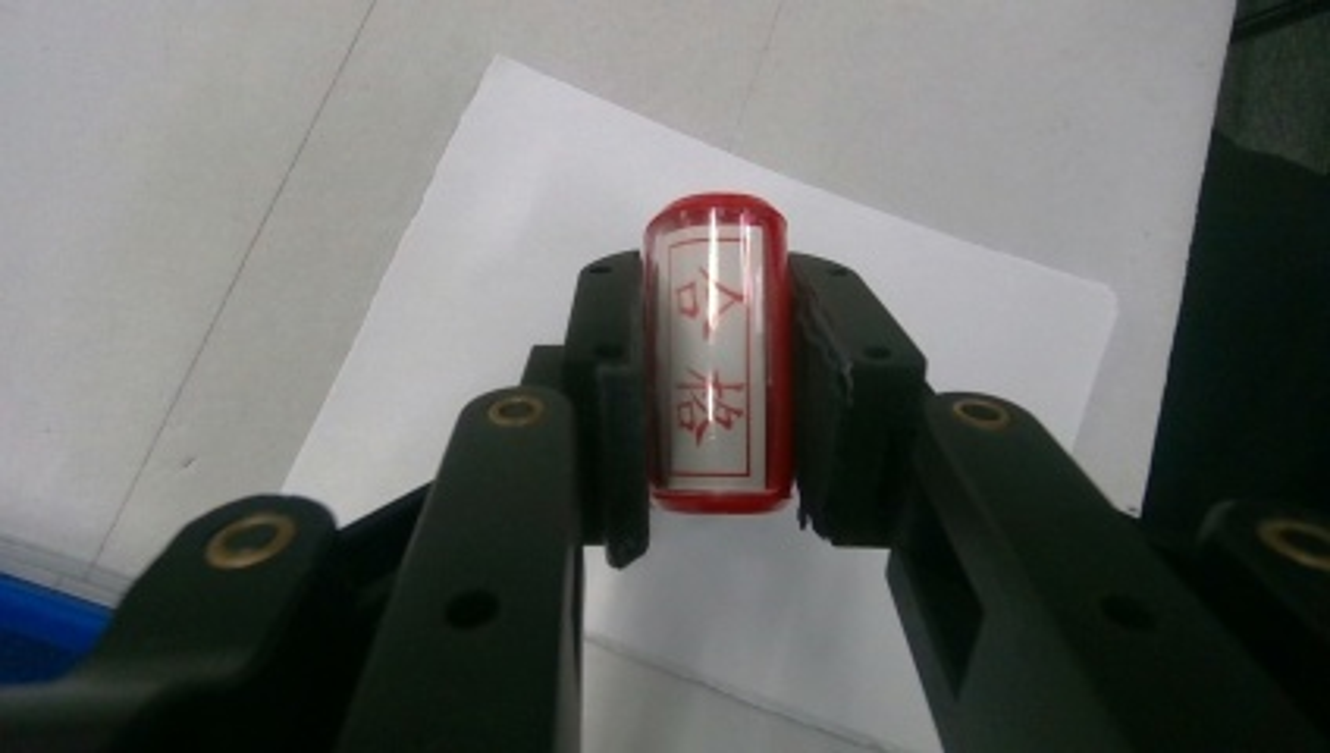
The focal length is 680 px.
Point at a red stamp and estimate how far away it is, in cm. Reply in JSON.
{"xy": [716, 359], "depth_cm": 9.9}
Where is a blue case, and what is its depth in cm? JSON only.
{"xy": [39, 619], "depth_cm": 11.7}
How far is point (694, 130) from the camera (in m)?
0.15
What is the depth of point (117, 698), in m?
0.04
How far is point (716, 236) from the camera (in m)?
0.10
